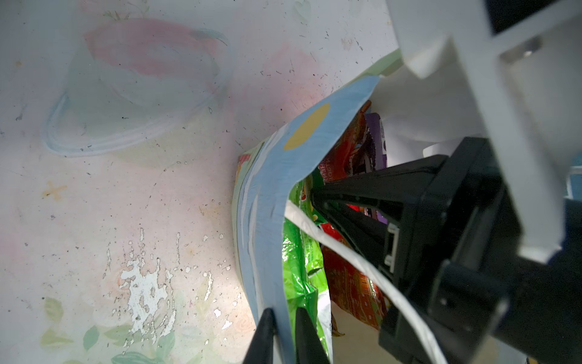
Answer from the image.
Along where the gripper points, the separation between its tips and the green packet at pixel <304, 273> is 3.5 cm.
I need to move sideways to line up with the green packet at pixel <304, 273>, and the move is 1.3 cm to the right.
